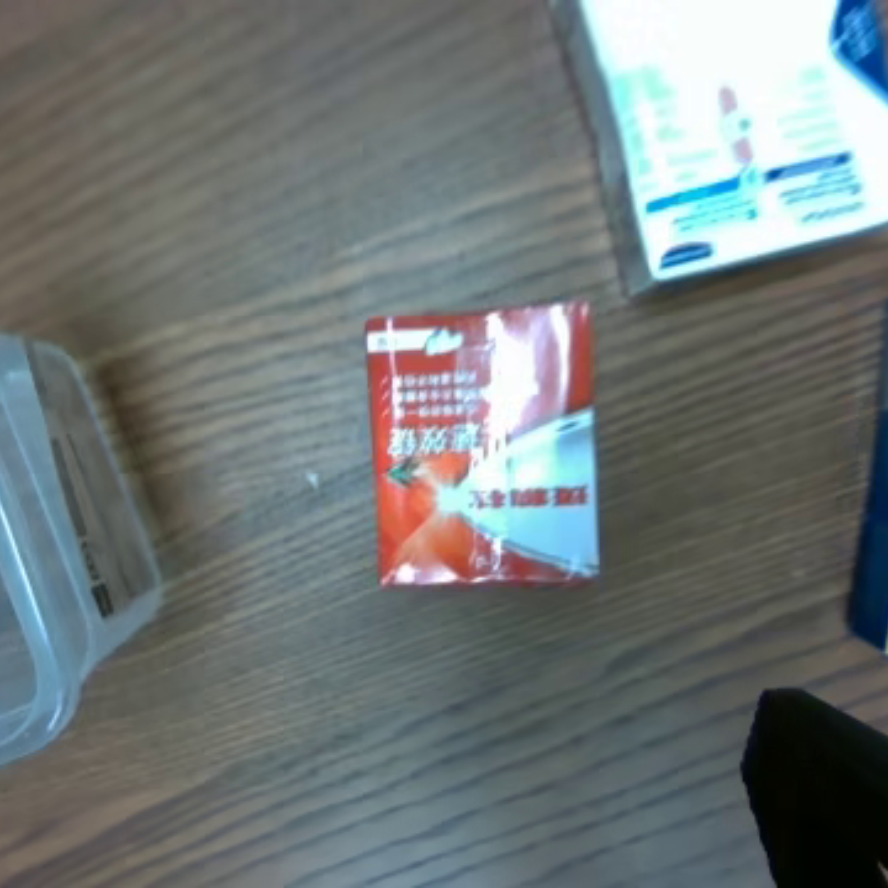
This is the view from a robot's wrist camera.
Q1. Judging by the image, how wide do you think the small red box is?
A1. 68 millimeters

Q2. Tell me the distance from the camera to the small red box.
A2. 251 millimeters

